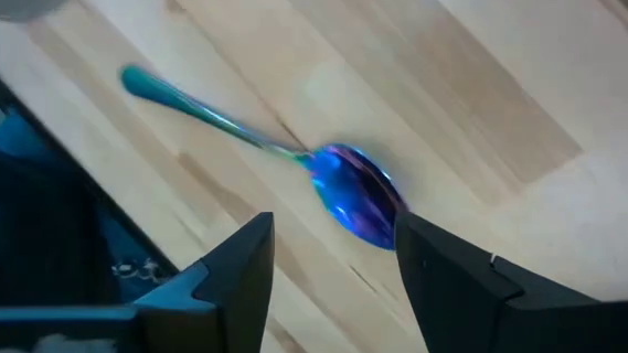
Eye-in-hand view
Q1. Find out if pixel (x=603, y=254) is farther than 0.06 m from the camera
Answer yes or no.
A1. yes

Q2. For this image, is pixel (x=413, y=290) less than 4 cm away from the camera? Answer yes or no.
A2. no

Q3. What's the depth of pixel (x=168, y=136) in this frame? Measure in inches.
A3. about 9.3 in

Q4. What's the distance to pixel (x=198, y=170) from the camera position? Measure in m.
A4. about 0.238 m

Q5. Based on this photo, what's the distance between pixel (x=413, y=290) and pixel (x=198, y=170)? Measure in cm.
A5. about 18.0 cm

